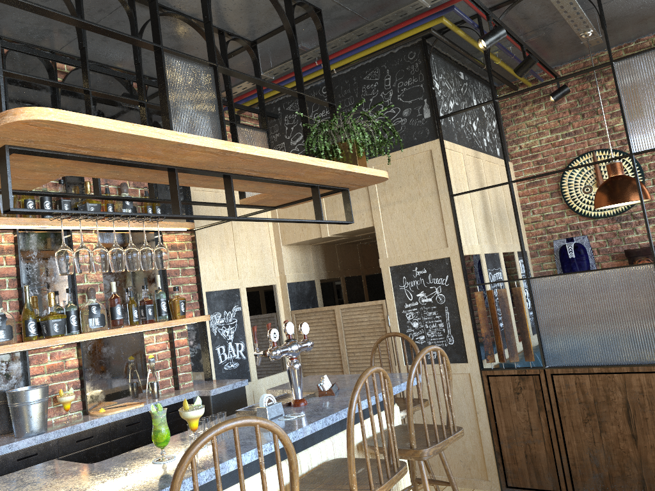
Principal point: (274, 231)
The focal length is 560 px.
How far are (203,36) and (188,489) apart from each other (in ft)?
9.06

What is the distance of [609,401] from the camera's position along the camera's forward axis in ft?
11.4

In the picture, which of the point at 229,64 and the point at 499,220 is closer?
the point at 229,64

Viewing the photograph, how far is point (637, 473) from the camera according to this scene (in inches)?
133

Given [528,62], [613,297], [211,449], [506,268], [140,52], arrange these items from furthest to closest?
[506,268], [528,62], [613,297], [140,52], [211,449]

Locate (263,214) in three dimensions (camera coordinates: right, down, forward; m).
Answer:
(-0.09, -0.15, 5.13)

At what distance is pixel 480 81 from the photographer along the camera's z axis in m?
5.28

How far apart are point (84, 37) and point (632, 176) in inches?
180

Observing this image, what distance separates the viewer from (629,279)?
3436 millimetres

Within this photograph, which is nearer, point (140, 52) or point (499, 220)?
point (140, 52)

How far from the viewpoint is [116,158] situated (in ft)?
7.16

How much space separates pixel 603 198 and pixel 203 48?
3066 millimetres

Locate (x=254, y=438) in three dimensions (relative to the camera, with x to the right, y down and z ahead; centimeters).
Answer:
(-8, 83, 226)

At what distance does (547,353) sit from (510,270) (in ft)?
4.29

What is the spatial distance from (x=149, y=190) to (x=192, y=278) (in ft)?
4.60

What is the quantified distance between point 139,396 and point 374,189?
92.5 inches

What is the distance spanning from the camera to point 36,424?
299cm

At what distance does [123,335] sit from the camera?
12.3ft

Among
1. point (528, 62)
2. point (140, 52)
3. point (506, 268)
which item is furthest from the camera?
point (506, 268)

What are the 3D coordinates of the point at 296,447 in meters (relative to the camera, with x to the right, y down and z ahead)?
(0.10, 0.95, 2.48)

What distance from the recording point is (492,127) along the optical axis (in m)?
5.33

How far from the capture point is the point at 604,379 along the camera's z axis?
3.50m

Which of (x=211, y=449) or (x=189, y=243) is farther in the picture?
(x=189, y=243)
